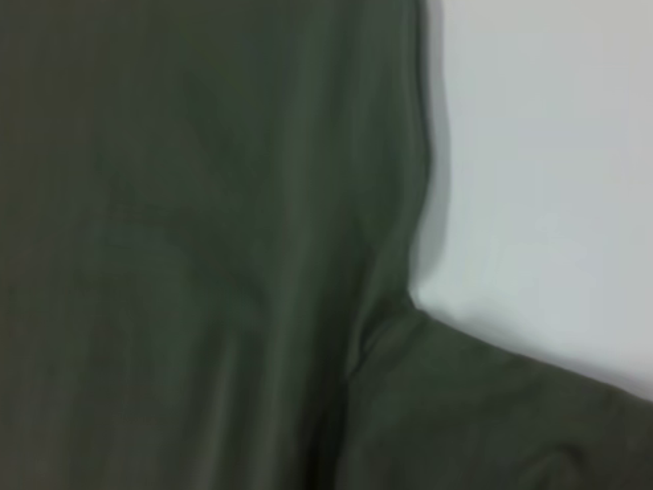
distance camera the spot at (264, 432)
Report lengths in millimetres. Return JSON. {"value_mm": 234}
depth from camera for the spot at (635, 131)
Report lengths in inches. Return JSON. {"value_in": 9.2}
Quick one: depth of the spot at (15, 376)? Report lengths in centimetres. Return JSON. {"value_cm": 27.5}
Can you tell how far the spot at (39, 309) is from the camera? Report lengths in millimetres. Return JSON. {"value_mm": 283}
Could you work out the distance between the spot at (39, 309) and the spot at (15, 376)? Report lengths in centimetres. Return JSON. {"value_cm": 2.4}
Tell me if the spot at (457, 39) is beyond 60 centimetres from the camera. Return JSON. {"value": false}
